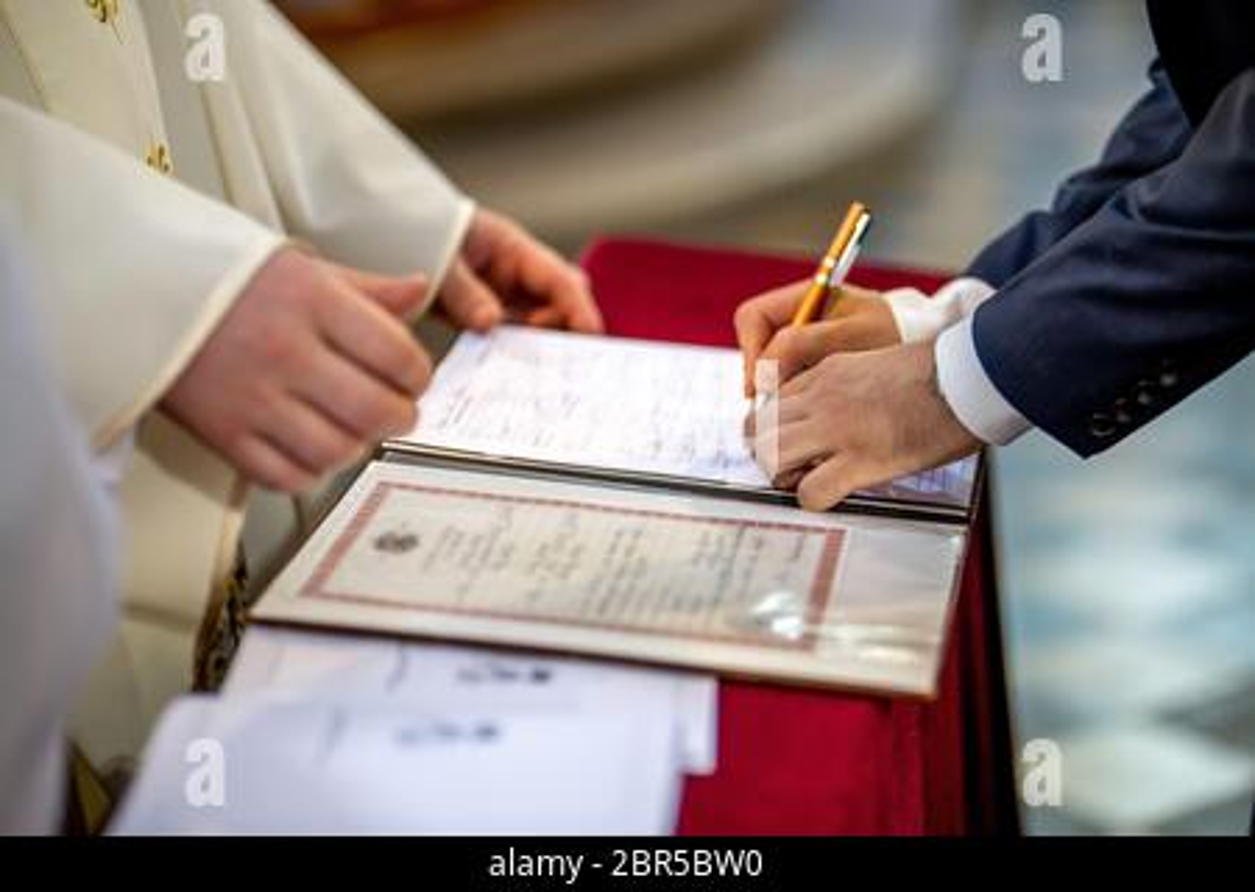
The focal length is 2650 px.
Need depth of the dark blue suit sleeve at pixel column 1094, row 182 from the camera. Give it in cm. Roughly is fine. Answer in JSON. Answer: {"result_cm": 163}
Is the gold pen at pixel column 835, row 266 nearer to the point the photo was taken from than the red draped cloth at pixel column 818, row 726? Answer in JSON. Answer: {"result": false}
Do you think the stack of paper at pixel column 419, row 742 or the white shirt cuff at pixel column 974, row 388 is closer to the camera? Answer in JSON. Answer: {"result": "stack of paper"}
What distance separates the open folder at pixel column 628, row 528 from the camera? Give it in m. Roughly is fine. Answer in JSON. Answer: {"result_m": 1.39}
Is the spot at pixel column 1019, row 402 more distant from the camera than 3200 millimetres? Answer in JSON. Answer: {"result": false}
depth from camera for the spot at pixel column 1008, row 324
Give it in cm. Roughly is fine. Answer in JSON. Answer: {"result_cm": 141}
